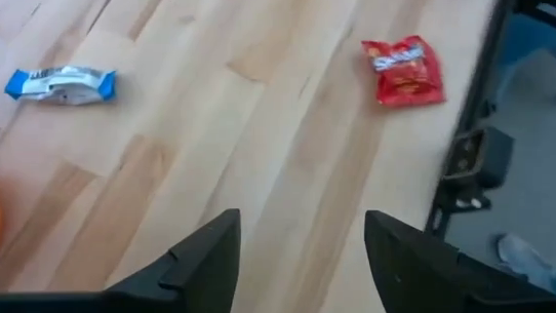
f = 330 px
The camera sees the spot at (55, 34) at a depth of 12.3 in.
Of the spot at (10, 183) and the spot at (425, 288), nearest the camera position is the spot at (425, 288).
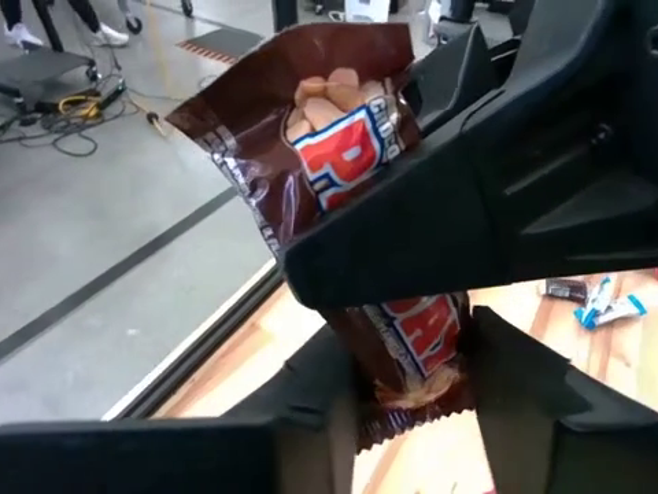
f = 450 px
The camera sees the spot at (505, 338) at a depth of 3.3 in.
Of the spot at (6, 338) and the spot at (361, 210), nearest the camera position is the spot at (361, 210).
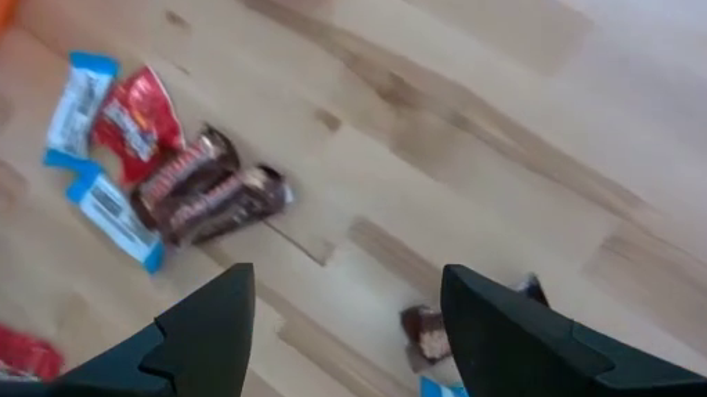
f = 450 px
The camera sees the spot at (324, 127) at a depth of 12.0 in.
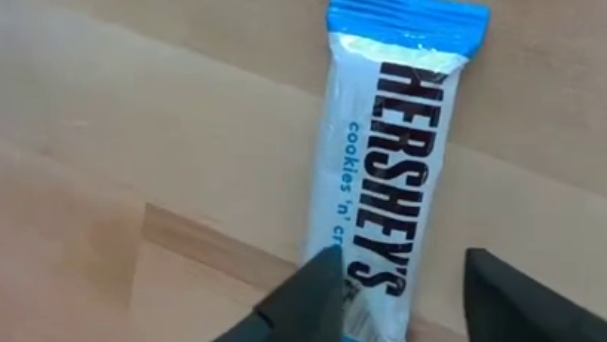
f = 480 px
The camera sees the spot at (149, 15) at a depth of 5.3 in.
